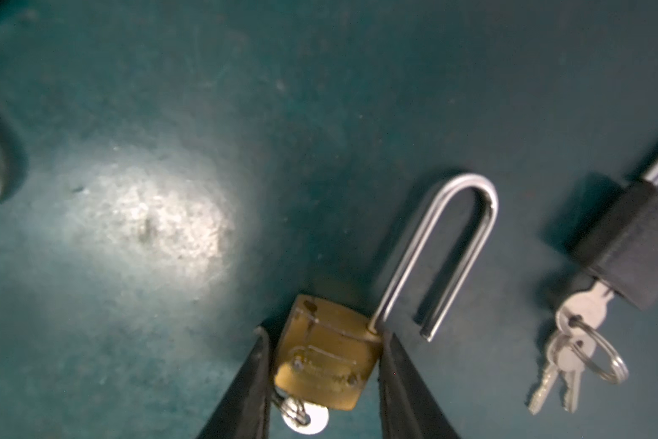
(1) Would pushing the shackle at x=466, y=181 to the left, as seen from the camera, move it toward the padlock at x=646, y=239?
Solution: no
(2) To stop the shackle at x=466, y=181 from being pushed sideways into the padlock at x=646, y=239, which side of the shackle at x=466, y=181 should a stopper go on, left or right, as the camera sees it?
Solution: right
